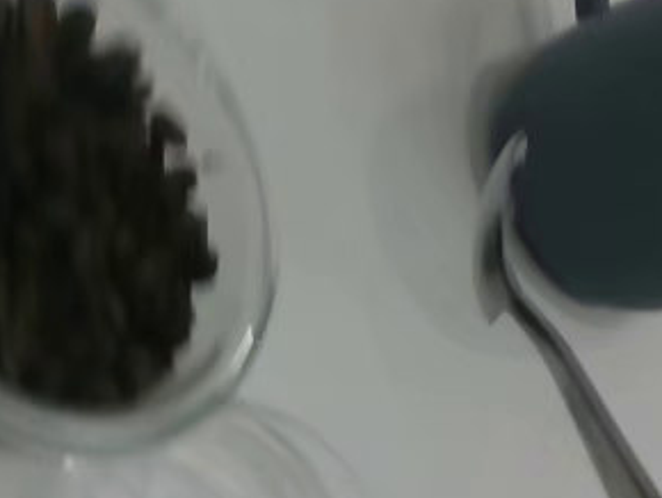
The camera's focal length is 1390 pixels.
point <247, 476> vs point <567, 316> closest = point <247, 476>
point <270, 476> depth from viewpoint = 13.2 in
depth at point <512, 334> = 16.7 in
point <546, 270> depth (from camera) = 17.4 in
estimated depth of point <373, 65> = 16.6 in
